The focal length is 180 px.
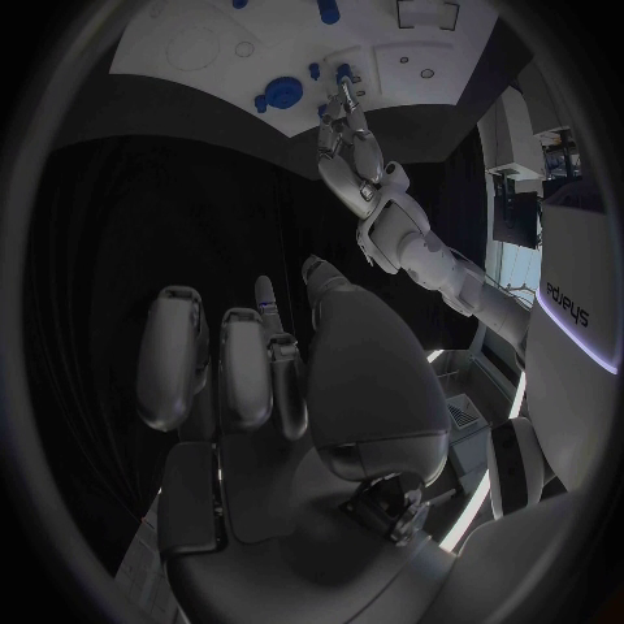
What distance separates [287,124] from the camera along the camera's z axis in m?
0.292

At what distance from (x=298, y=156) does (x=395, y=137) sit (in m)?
0.299

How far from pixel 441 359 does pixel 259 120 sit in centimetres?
299.4

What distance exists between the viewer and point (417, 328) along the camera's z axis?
1.148 metres

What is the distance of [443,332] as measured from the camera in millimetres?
1146

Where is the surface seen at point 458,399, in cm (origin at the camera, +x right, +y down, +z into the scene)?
(230.7, 108.6, 196.0)

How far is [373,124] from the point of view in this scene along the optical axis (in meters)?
0.311

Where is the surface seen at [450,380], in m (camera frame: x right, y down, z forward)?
(2.390, 0.925, 2.268)

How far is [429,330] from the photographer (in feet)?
3.780

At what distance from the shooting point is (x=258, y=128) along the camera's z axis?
28.8 centimetres

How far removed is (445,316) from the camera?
108.9 cm

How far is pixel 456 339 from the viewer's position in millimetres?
1169

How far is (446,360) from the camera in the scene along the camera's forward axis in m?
2.166

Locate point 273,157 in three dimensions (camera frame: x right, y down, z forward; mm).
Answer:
(-105, -378, 452)
